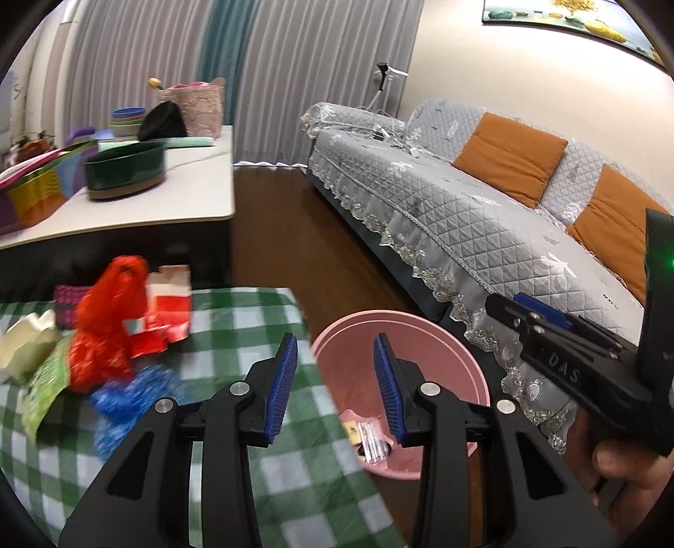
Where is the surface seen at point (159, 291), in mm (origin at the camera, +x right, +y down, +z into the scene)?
(-192, 18, 232)

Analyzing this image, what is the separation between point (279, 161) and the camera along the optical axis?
2.029 meters

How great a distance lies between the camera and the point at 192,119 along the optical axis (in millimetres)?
567

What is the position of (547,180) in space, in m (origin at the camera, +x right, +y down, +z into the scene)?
(0.889, -0.400, 0.772)

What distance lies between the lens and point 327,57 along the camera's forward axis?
5.074 ft

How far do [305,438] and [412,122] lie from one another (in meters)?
1.944

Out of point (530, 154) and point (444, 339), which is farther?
point (530, 154)

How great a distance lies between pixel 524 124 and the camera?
0.837 metres

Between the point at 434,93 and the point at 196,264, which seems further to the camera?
the point at 434,93

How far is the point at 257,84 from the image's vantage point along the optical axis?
1.541 meters

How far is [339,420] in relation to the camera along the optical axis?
0.201 metres

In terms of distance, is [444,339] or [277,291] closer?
[277,291]

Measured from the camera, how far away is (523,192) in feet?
2.719

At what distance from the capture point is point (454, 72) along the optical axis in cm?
127.0

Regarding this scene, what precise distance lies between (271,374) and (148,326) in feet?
0.717

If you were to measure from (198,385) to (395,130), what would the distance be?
6.084 feet

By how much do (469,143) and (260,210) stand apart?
1.127 m

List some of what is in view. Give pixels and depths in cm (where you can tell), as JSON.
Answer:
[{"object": "red plastic bag", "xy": [105, 324]}, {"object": "bin", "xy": [404, 337], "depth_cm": 39.4}, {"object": "blue plastic wrap", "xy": [127, 400]}, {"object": "green packet", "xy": [46, 379]}]
